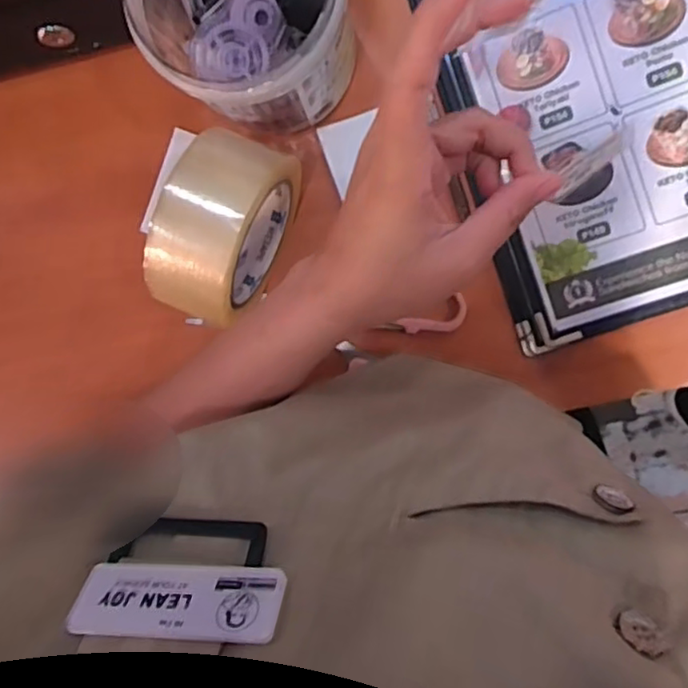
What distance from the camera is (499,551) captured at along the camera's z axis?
0.227 meters

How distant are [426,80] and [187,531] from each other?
188 millimetres

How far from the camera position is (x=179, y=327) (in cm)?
45.1

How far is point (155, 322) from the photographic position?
0.450 m

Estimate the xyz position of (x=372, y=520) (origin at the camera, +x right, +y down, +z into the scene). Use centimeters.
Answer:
(1.1, 6.8, 24.4)

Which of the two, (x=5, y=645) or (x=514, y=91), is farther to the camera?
(x=514, y=91)

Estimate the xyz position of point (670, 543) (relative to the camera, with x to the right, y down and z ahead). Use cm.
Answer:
(13.5, 8.3, 26.4)

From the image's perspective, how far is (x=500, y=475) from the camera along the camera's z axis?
25.8 centimetres

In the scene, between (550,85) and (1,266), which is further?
(1,266)

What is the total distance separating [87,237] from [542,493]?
0.355 meters

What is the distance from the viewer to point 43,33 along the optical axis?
1.293ft

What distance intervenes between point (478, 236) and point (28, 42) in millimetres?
323

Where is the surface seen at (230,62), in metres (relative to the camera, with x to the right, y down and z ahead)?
(-0.064, -0.160, 0.361)

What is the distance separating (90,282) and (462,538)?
1.108ft

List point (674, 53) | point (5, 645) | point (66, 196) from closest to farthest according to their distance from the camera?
point (5, 645)
point (674, 53)
point (66, 196)

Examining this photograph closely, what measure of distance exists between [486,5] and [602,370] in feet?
0.849

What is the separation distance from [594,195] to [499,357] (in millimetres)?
117

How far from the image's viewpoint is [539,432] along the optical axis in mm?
307

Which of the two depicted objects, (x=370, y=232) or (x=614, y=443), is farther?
(x=614, y=443)

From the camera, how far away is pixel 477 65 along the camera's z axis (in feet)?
1.326

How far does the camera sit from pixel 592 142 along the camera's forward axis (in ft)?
1.293

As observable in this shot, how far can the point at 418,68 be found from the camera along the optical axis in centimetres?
20.7

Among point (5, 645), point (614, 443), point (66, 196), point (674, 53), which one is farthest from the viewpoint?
point (614, 443)
